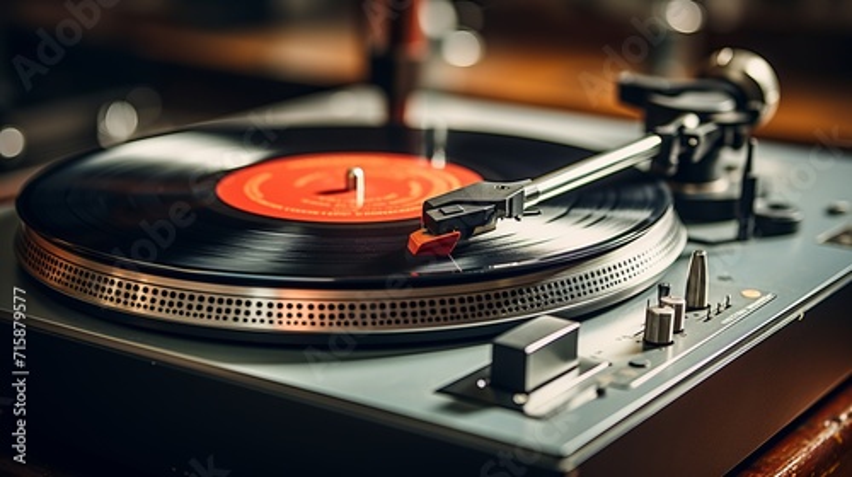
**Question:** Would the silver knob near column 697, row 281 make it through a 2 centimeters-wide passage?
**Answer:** yep

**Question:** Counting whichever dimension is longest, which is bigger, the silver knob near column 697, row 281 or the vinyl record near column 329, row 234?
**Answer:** the vinyl record

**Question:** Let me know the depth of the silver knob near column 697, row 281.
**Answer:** 87.0 centimeters

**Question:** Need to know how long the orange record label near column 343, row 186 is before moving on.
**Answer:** 11.5 centimeters

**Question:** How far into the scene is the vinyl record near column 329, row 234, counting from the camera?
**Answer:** 88.5 centimeters

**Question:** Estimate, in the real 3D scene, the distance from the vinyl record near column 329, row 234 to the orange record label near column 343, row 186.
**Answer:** 8.5 centimeters

